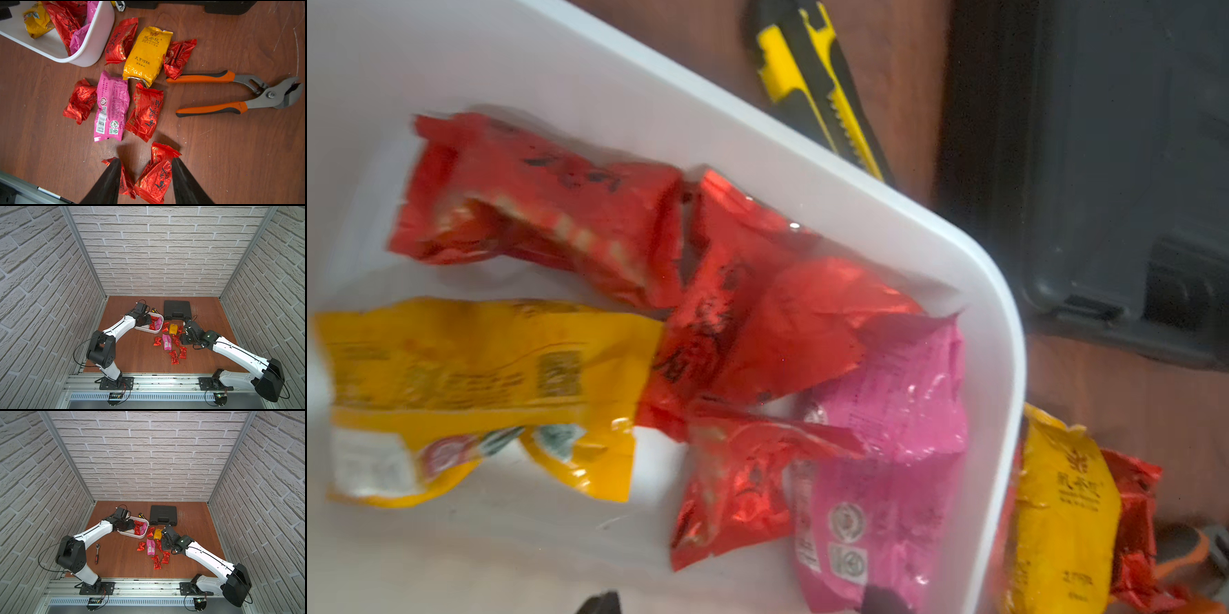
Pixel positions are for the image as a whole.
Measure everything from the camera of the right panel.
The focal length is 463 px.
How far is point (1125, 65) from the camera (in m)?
0.197
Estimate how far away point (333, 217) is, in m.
0.147
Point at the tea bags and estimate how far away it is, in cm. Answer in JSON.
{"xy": [539, 197], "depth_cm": 13.3}
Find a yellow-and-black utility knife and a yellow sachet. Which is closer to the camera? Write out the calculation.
Yellow-and-black utility knife: pixel (810, 76), depth ≈ 20.0 cm
Yellow sachet: pixel (480, 378), depth ≈ 13.1 cm
Compare the depths: 13.1 < 20.0
Closer to the camera: yellow sachet
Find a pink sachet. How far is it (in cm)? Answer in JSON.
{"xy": [881, 493], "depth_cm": 17.2}
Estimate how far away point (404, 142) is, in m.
0.156
